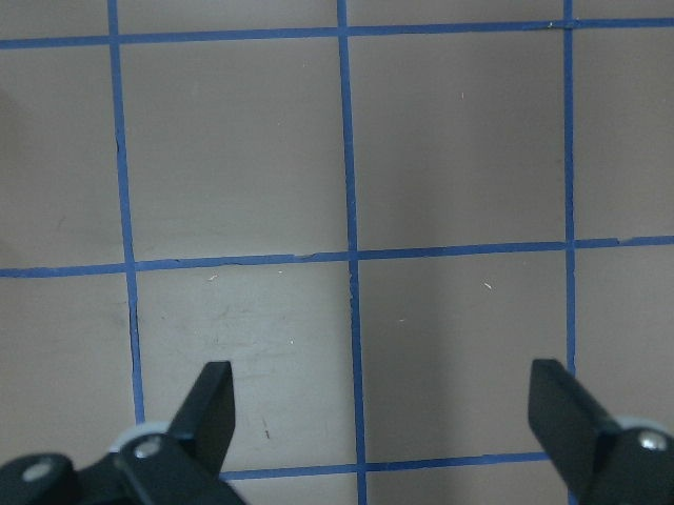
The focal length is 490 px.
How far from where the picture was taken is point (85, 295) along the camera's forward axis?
20.77 inches

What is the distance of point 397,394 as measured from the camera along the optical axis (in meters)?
0.55

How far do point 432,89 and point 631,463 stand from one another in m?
0.49

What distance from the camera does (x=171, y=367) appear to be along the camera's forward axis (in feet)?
1.76

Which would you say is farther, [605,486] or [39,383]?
[39,383]

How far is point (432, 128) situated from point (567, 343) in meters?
0.28

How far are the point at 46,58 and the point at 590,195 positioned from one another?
1.960ft

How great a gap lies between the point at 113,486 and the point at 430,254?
0.47 metres

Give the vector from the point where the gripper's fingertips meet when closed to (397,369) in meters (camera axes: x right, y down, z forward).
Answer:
(0.046, 0.093, 0.385)

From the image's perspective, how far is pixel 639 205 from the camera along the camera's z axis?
0.54 meters

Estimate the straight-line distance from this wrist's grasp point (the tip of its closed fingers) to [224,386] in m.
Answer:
0.05

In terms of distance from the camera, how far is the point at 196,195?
52.5 centimetres

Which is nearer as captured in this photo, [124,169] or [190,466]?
[190,466]

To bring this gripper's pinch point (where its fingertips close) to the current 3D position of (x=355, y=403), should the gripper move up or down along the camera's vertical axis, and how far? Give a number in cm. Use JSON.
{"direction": "down", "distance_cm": 13.0}

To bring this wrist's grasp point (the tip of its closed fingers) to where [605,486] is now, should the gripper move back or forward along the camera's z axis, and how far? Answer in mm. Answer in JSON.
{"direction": "back", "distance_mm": 79}

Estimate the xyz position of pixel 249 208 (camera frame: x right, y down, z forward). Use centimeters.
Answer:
(-10.3, -4.5, 52.8)

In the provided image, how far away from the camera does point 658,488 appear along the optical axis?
8.3cm

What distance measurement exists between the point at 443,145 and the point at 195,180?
0.27m

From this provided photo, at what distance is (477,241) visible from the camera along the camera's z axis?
53.9 cm

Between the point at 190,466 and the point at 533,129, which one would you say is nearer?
the point at 190,466

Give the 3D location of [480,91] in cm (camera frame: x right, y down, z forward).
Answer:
(14.5, -17.2, 52.9)

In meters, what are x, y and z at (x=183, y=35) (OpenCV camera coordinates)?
(-0.170, -0.226, 0.515)

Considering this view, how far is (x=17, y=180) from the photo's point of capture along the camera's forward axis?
517mm

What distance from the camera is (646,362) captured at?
55.4 cm

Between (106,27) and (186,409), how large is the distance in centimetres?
52.5
